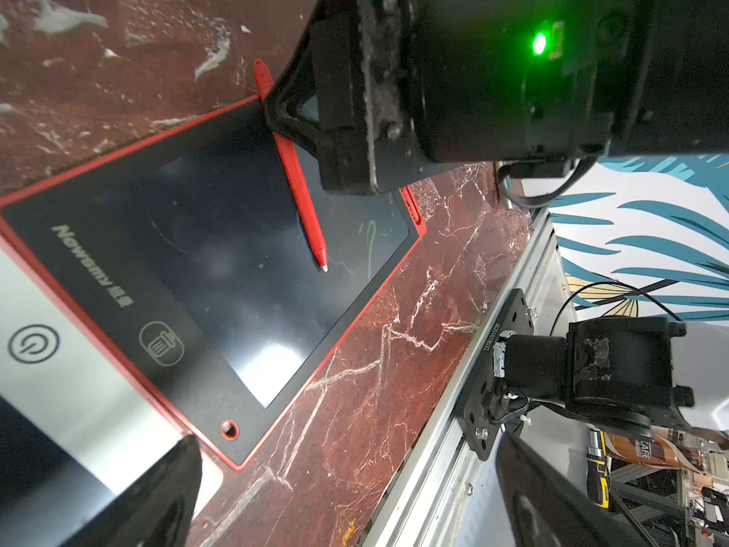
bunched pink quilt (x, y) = Not in frame.
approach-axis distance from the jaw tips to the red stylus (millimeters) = 130
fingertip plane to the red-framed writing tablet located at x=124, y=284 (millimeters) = 50
